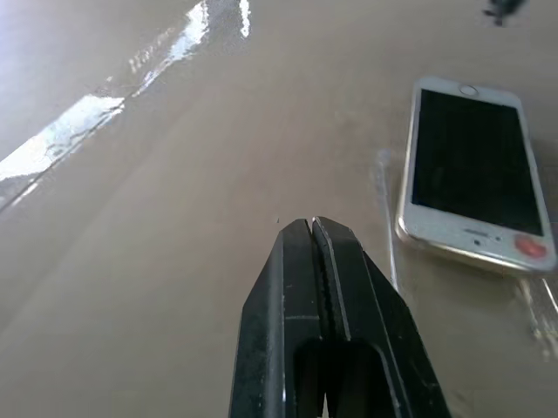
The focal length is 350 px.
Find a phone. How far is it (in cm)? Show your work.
Pixel: (474, 170)
Endpoints: (405, 166), (540, 186)
Apparent size = sqrt((540 - 405)**2 + (186 - 166)**2) = 136 px
Physical size ~ 5.8 cm
Distance from the camera = focal length * physical size / apparent size = 350 * 5.8 / 136 = 14.9 cm
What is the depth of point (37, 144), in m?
0.17
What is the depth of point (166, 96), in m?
0.19
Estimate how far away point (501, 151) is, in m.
0.16
